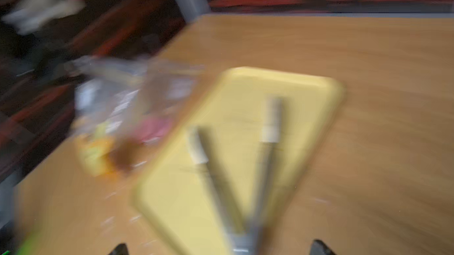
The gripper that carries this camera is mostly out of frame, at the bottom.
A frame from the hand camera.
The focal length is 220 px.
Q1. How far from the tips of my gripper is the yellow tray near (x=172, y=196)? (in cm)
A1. 24.7cm

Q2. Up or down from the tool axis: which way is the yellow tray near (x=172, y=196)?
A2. down

